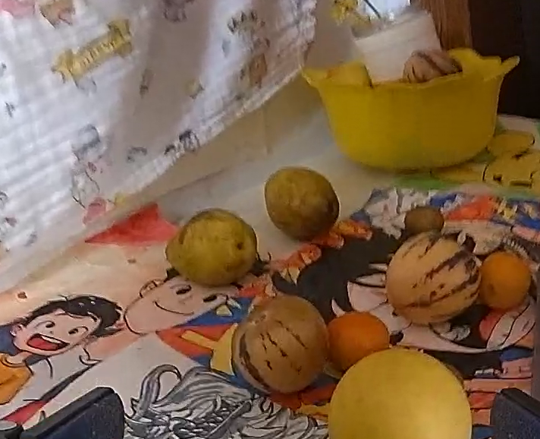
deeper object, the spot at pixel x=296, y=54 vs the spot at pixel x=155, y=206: spot at pixel x=296, y=54
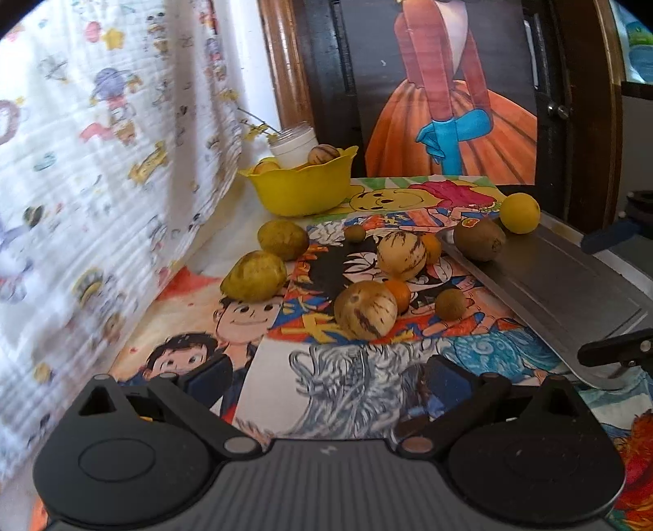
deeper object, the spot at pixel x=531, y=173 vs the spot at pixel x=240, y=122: spot at pixel x=531, y=173
